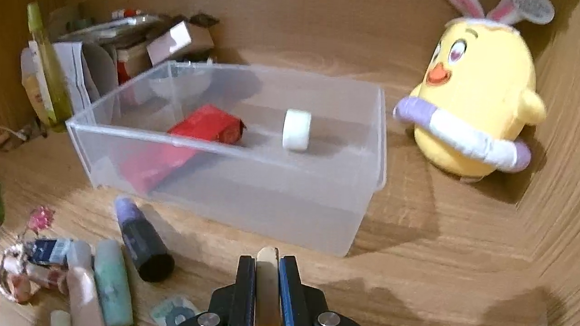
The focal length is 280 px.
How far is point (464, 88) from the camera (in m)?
0.192
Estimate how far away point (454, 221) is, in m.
0.217
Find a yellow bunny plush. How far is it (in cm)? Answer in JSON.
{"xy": [474, 100], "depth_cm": 18.7}
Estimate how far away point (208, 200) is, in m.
0.208
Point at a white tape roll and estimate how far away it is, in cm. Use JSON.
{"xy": [297, 123], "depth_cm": 26.7}
